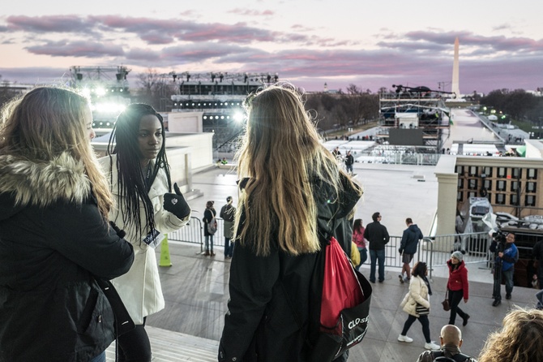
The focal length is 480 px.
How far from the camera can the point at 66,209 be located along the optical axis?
7.34 ft

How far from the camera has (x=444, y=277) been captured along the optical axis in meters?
10.5

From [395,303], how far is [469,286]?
79.3 inches

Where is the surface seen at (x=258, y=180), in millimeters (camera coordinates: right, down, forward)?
(-68, -2, 2453)

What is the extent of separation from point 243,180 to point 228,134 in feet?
227

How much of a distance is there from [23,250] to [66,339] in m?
0.47

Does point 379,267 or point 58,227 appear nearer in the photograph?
point 58,227

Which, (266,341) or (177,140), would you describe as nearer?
(266,341)

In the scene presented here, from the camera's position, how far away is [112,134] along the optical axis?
3.60m

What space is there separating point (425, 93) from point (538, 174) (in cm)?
6151

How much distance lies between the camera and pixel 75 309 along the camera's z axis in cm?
233

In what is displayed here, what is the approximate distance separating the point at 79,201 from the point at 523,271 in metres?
13.3

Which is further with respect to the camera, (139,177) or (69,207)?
(139,177)

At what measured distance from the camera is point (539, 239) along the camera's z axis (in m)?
13.3

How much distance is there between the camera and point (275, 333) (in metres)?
2.46

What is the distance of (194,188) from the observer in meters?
24.3

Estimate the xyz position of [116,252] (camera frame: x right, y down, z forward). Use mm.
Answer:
(-757, 350, 2359)

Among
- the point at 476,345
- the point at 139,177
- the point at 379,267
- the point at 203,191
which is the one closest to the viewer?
the point at 139,177

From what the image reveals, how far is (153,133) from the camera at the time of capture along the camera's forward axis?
3287mm

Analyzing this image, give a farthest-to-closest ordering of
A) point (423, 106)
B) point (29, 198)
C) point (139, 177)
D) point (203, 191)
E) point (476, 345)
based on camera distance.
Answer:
point (423, 106) > point (203, 191) > point (476, 345) > point (139, 177) > point (29, 198)

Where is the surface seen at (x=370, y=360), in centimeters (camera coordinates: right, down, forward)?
(135, 244, 658)

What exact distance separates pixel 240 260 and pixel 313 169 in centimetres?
60

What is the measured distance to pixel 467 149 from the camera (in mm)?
49469
